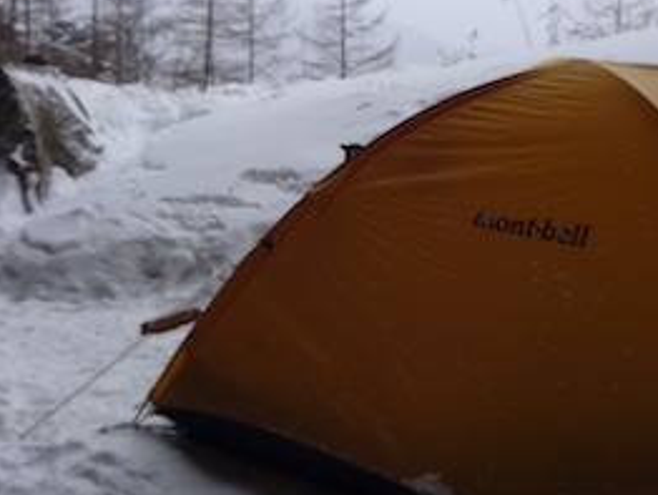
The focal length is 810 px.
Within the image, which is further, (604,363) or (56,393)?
(56,393)

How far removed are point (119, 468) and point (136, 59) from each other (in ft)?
66.1

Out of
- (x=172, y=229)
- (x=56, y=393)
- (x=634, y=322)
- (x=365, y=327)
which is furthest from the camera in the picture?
(x=172, y=229)

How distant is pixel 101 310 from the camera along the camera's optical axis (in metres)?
5.33

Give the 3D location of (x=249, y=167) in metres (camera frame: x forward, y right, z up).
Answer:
(6.80, -0.63, 0.66)

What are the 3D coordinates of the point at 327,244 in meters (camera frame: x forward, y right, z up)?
(3.29, 0.00, 0.01)

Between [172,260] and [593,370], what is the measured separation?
378 cm

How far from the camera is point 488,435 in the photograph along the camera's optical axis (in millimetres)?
2687

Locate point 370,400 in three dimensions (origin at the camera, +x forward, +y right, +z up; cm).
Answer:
(296, 16, -56)

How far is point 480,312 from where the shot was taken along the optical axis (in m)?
2.83

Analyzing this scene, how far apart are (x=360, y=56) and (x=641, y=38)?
61.8ft

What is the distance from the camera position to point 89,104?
8.44 metres

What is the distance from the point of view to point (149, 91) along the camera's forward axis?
9524 millimetres

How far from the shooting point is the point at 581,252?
272cm

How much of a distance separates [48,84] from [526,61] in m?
4.72

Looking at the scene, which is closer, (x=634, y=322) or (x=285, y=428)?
(x=634, y=322)

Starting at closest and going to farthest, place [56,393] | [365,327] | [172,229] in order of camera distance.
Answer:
1. [365,327]
2. [56,393]
3. [172,229]

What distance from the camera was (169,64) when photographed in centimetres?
2510

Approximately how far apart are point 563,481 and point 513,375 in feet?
1.22

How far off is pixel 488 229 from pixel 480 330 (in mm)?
385

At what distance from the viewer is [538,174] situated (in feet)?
9.64

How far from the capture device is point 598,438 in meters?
2.51

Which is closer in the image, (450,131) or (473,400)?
(473,400)
